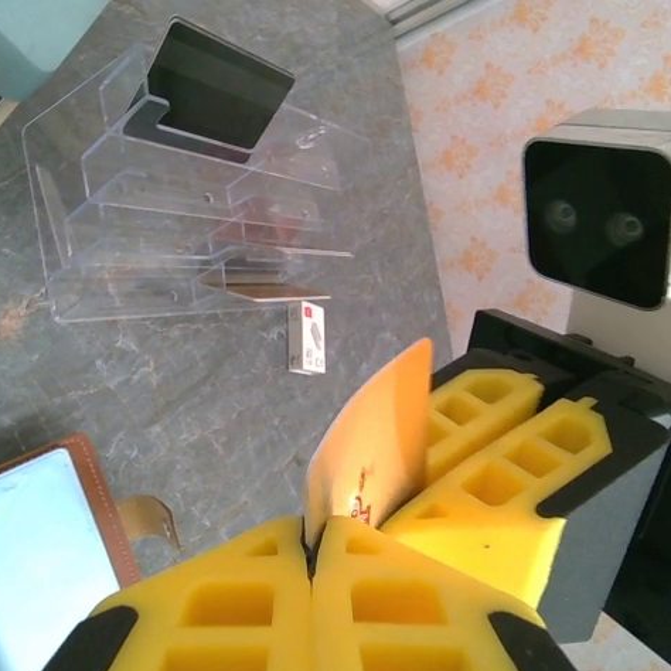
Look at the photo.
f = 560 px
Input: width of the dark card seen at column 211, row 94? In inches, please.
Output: ~2.1 inches
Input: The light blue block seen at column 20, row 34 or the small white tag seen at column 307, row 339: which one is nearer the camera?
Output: The light blue block
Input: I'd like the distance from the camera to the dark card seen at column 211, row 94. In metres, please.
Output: ~0.263 metres
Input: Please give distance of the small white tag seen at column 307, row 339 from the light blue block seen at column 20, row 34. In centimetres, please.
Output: ~27.5 centimetres
